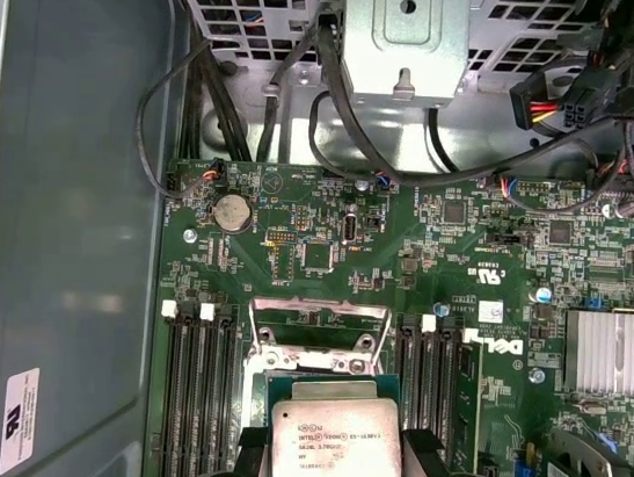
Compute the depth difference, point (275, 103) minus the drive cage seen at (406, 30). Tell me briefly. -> About 3.8 in further away.
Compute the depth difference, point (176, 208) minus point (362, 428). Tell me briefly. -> About 4.6 in further away.
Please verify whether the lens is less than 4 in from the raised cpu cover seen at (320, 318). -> No
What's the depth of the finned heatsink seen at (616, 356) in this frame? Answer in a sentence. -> The finned heatsink seen at (616, 356) sits about 9.4 in away.
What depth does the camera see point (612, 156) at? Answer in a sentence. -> The camera is 10.3 in from point (612, 156).
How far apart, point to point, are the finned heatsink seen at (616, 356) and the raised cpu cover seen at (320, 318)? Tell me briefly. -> About 6.1 in.
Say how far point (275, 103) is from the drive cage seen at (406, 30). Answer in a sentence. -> The distance is about 4.5 in.
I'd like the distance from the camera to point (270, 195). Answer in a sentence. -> I'd say 10.2 in.
